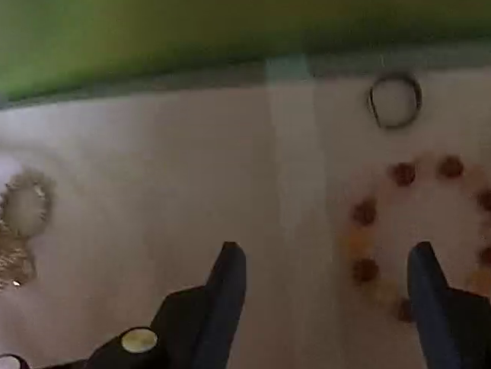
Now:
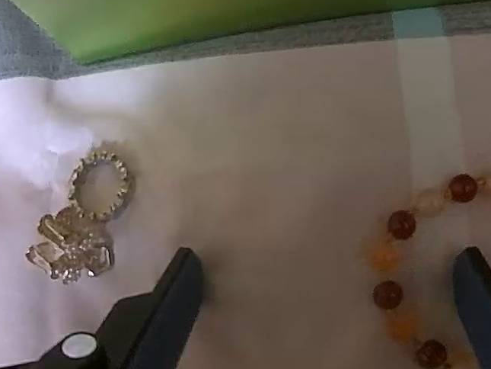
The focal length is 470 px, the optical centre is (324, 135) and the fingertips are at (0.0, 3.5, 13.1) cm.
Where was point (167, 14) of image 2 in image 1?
[82, 62]
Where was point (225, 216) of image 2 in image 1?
[131, 235]
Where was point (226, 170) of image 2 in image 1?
[130, 197]
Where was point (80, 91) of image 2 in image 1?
[5, 125]
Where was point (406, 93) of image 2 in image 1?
[277, 132]
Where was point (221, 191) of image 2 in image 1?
[126, 214]
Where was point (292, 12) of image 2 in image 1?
[184, 61]
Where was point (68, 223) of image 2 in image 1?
out of view
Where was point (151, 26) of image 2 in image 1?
[67, 70]
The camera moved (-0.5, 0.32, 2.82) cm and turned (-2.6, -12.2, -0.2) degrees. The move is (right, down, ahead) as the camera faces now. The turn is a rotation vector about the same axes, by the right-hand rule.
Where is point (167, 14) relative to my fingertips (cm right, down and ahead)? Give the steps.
In image 1: (82, 62)
Lens distortion: noticeable, but triangulation still works here
Without the rotation = (82, 62) rotated by (2.6, 12.2, 0.2) degrees = (197, 46)
Disparity in y = 46 − 14 = 32 px
Pixels from centre = 46 − 135 = -89 px
Depth = (focal length × move down − pixels from centre × move ahead) ÷ disparity = (470 × 0.32 − (-89) × 2.82) ÷ 32 = (150.4 − (-250.98)) ÷ 32 = 401.38 ÷ 32 = 12.5 cm
Right of the camera ≈ -4.4 cm
Down from the camera ≈ -3.4 cm
From the fingertips = (right, down, depth) − fingertips = (-4.4, -3.4, 12.5) − (0.0, 3.5, 13.1) = (-4.4, -6.9, -0.6) cm
Would closing now pinch that exact spot? no
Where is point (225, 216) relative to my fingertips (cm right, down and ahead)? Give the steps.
In image 1: (131, 235)
Lens distortion: too large to triangulate
Estimated depth ≈ 12.6 cm
Right of the camera = (x − centre x) × depth ÷ focal length = (225 − 324) × 12.6 ÷ 470 = -2.7 cm
Down from the camera = (y − centre y) × depth ÷ focal length = (216 − 135) × 12.6 ÷ 470 = 2.2 cm
From the fingertips = (right, down, depth) − fingertips = (-2.7, 2.2, 12.6) − (0.0, 3.5, 13.1) = (-2.7, -1.3, -0.5) cm
Would closing now pinch that exact spot? maybe
